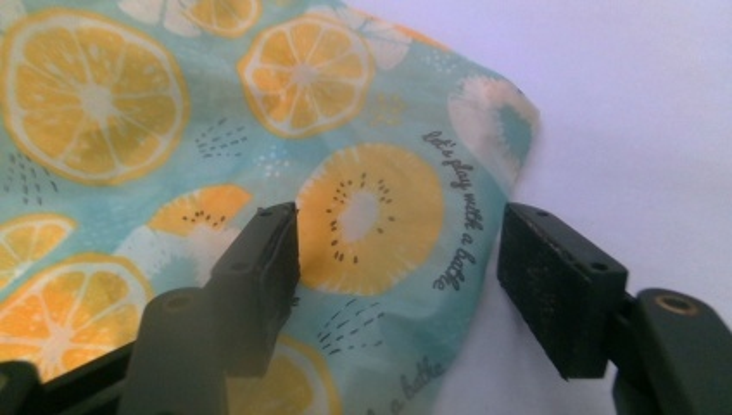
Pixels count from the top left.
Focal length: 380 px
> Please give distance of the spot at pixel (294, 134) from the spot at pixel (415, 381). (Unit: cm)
9 cm
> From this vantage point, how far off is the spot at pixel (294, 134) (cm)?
13 cm
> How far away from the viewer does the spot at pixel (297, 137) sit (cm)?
13 cm
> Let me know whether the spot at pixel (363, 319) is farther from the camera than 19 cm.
No
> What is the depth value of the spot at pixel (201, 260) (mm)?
106 mm
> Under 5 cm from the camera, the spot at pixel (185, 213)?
No
